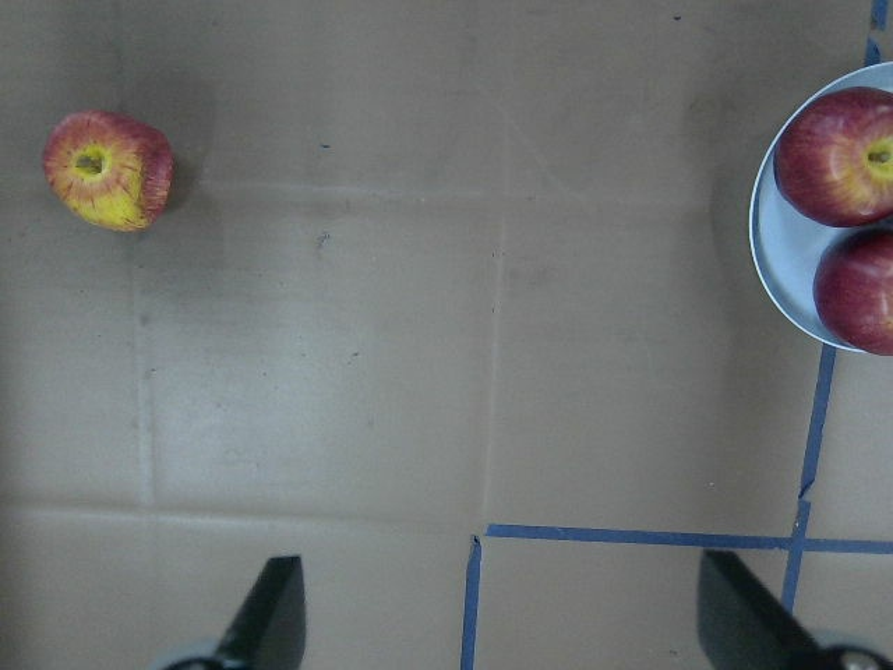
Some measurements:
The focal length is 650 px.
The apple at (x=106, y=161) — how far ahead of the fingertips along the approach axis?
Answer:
228 mm
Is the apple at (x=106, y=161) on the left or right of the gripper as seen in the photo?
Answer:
left
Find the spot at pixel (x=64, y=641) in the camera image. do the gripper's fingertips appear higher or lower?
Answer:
higher
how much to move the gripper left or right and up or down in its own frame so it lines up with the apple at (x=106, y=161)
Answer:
left: 213 mm / up: 137 mm
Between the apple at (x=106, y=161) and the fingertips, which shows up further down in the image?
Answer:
the fingertips
